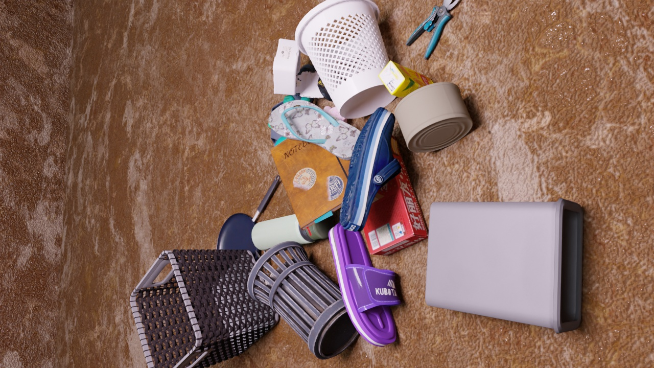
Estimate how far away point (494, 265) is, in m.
0.716
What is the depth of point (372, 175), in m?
0.856
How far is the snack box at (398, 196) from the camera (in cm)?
97.1
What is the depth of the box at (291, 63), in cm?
113.2
